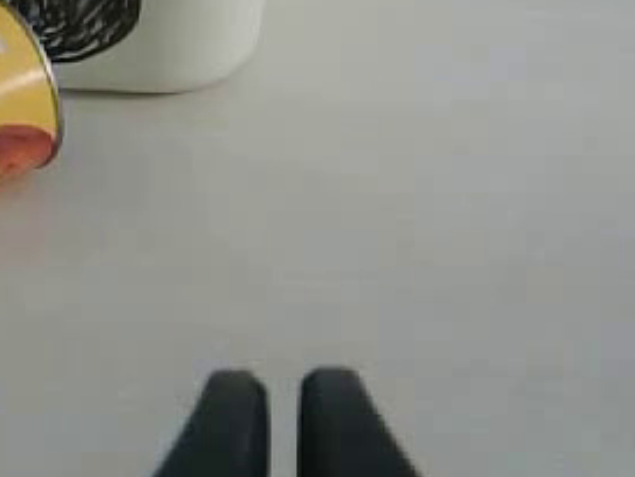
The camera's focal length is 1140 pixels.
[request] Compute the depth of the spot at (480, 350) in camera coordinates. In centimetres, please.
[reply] 38.1
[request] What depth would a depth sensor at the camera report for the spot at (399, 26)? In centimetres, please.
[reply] 54.4
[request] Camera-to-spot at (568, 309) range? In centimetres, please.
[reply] 40.1
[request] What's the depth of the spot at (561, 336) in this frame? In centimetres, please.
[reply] 39.1
